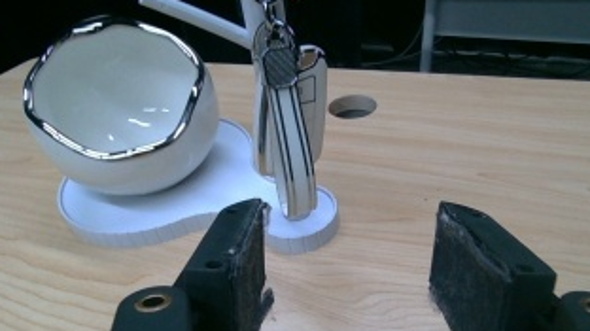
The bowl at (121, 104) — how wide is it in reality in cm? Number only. 13
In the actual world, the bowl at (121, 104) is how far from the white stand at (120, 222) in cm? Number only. 11
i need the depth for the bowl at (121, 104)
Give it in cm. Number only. 35
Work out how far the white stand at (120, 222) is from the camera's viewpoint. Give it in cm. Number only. 31
